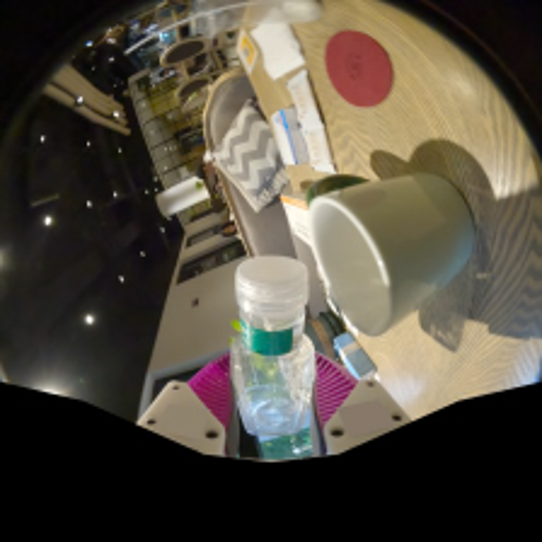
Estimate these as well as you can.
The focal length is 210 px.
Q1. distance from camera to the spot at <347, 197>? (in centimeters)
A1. ~8.9 centimeters

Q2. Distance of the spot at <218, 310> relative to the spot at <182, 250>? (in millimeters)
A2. ~3320 millimeters

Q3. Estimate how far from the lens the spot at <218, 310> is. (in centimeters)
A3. ~247.6 centimeters

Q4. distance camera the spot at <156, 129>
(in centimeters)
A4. ~423.6 centimeters

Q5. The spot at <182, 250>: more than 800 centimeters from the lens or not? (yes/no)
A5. No

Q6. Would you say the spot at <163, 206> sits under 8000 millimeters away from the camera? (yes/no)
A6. Yes

